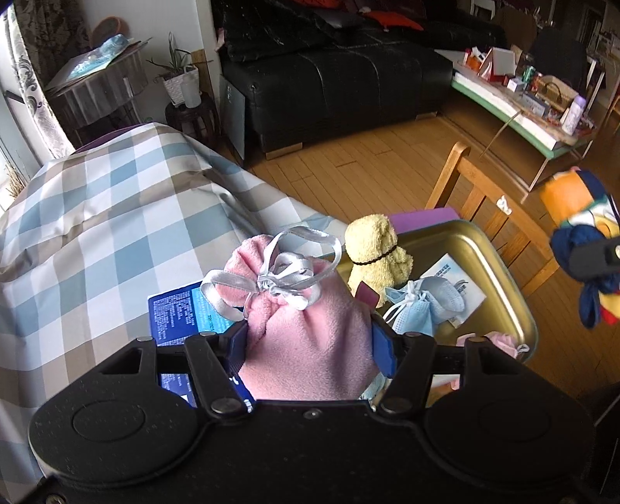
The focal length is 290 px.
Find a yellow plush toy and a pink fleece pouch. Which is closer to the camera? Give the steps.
Yellow plush toy: pixel (382, 264), depth ≈ 28.0 cm
Pink fleece pouch: pixel (313, 352), depth ≈ 11.2 cm
Depths: 11.2 < 28.0
Closer to the camera: pink fleece pouch
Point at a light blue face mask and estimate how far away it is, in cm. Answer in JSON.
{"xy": [427, 301], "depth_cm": 24.3}
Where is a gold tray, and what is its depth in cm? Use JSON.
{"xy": [504, 312], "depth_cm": 29.8}
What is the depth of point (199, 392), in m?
0.064
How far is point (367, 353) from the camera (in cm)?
11.9
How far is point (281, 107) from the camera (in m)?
0.860
